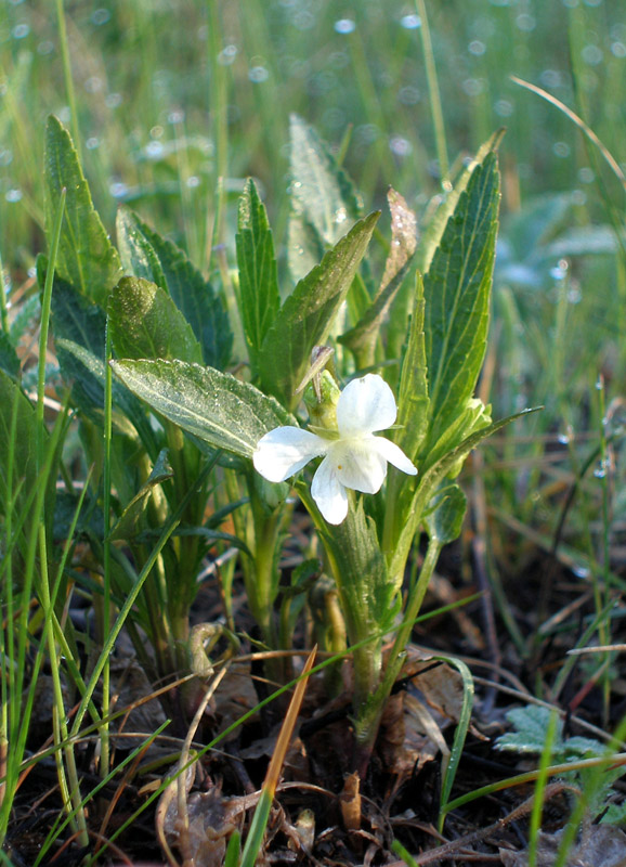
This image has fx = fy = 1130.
Estimate the true distance between the violet plant at x=258, y=416 and the brown dry leaf at x=417, y=717.
(A) 2.7cm
(B) 1.4cm
(C) 11.1cm
(D) 5.5cm
=> (D) 5.5cm
Work out how far the flower stem at x=396, y=655 is from the surface at x=339, y=477.
(A) 2.0cm
(B) 3.1cm
(C) 0.9cm
(D) 1.3cm
=> (B) 3.1cm
Where along the depth axis is the surface at x=425, y=450, counting from the camera?
(A) 1.9cm
(B) 3.8cm
(C) 15.3cm
(D) 7.6cm
=> (C) 15.3cm
Depth comparison between the brown dry leaf at x=417, y=717 and the green stem at x=59, y=708: which is farther?
(A) the green stem
(B) the brown dry leaf
=> (B) the brown dry leaf
Depth to the violet plant at x=258, y=416, please.
(A) 25.3cm
(B) 14.0cm
(C) 82.4cm
(D) 45.6cm
=> (B) 14.0cm
How far away does the green leaf at x=461, y=296 sit from the point where this was shot?
(A) 27.5cm
(B) 89.3cm
(C) 15.3cm
(D) 49.5cm
=> (C) 15.3cm
